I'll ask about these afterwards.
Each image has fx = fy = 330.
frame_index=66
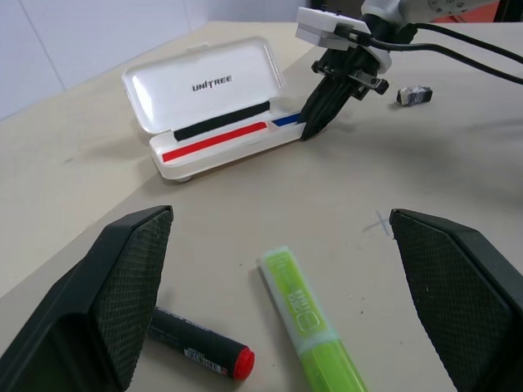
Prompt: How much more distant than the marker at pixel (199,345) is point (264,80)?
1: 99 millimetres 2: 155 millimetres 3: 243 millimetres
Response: 3

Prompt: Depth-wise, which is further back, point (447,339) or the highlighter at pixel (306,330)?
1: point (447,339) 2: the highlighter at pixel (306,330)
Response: 2

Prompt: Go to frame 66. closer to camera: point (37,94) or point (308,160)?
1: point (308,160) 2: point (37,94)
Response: 1

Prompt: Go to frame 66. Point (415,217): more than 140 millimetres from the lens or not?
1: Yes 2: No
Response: 2

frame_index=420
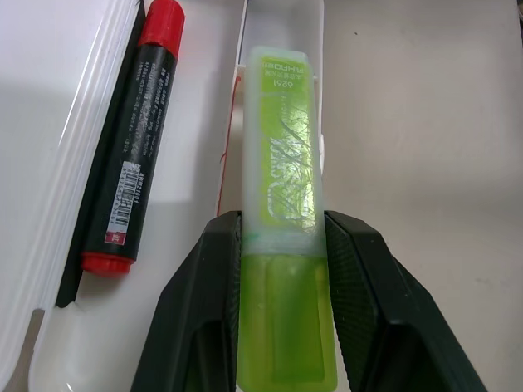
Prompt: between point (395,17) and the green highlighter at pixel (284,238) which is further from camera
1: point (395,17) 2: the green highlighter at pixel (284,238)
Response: 1

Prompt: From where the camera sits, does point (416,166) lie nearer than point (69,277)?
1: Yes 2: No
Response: 2

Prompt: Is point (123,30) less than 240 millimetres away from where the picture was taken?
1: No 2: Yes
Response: 2

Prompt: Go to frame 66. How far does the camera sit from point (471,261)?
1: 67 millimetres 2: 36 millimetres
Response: 1

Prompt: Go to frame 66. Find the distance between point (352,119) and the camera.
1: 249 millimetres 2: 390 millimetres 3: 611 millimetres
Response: 2

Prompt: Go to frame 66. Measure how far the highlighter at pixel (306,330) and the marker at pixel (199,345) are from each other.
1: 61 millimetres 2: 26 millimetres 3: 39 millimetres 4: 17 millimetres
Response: 1

